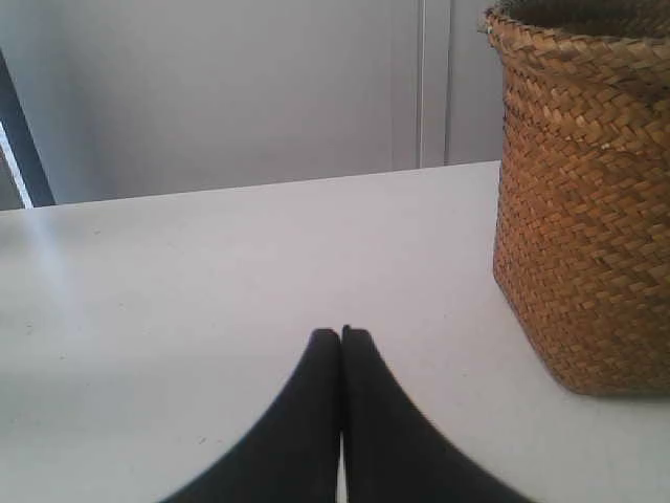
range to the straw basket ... 0.286 meters
